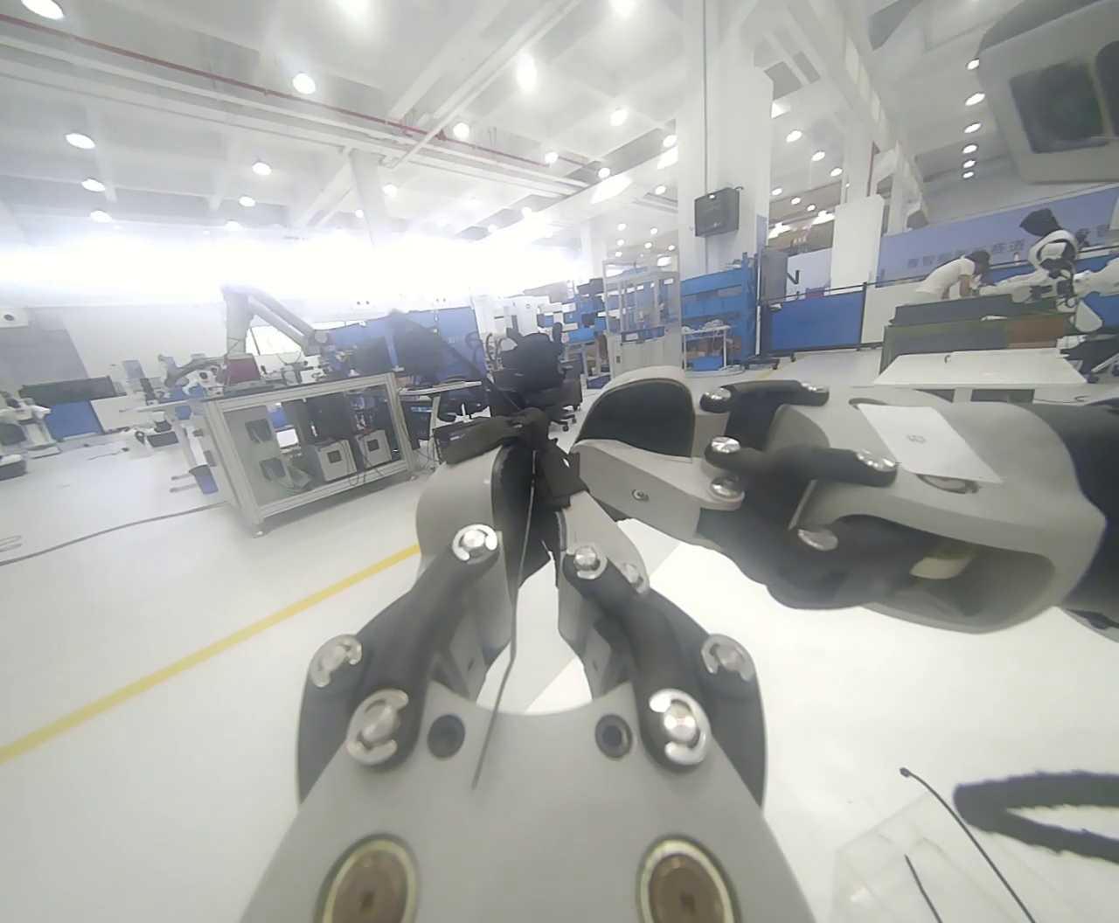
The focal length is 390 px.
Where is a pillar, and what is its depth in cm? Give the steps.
Location: (724, 123)
Edge pixels: (678, 139), (770, 139)
Apparent size = 770 - 678 = 92 px
Actual size ≈ 152.8 cm
Distance from the camera = focal length × actual size / apparent size = 390 × 152.8 / 92 = 647.7 cm
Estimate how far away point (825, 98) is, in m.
8.820
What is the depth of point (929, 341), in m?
2.346
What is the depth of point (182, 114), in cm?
822.2
